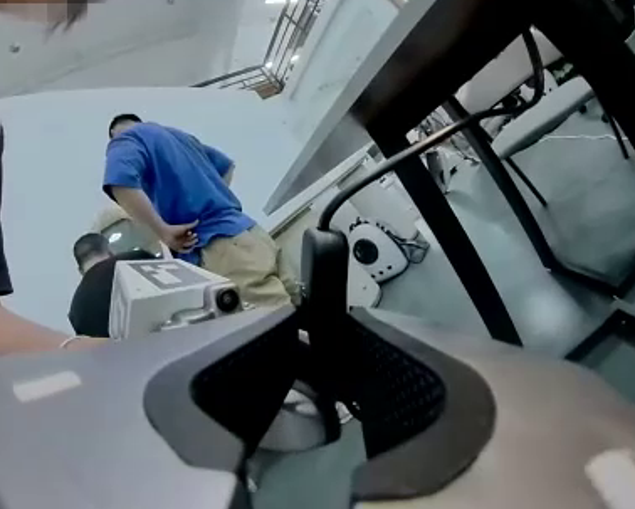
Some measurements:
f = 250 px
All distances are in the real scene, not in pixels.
The straight-line distance between the spot at pixel (219, 32) and the spot at pixel (113, 36) is 2.37 meters.
The z-distance from the camera to the spot at pixel (362, 264) is 1.70 meters.
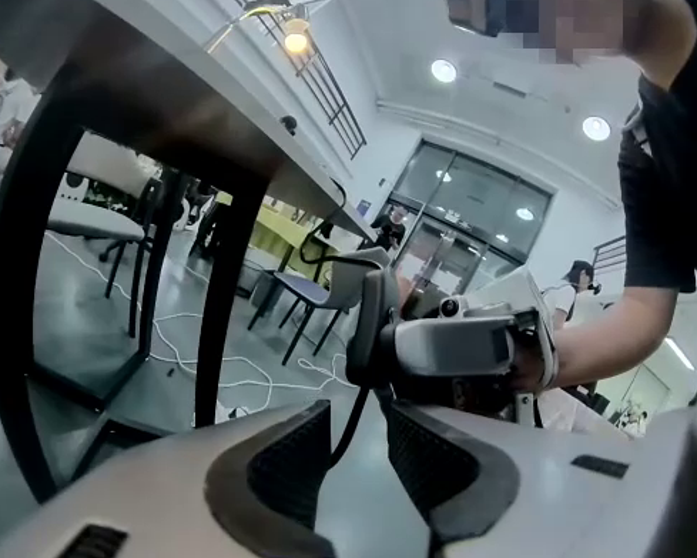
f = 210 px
The straight-line distance between the spot at pixel (473, 231) and the spot at pixel (325, 123) is 3.70 meters.
The z-distance from the camera to the spot at pixel (379, 416) is 1.10 meters.
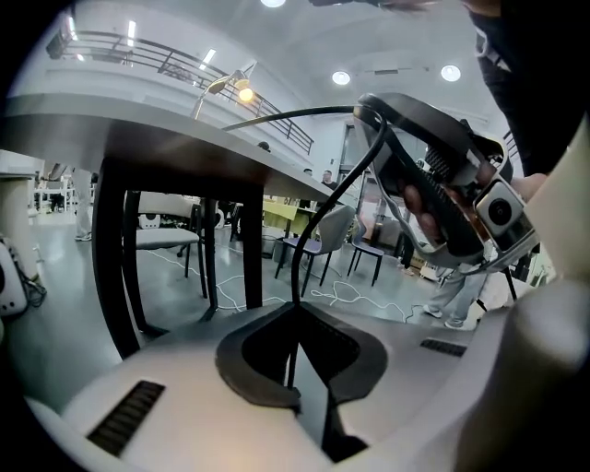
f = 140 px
The straight-line distance between the spot at pixel (307, 136) and the spot at pixel (340, 229) is 5.10 meters.
The z-distance from the camera to the spot at pixel (333, 156) is 4.48 meters.
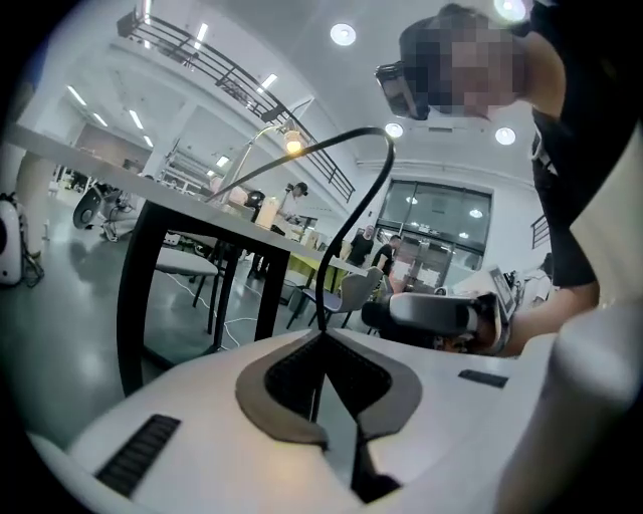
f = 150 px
The straight-line distance between the lamp at (292, 147) and the spot at pixel (320, 153) is 4.36 meters.
The z-distance from the camera to the lamp at (292, 147) is 0.50 meters.
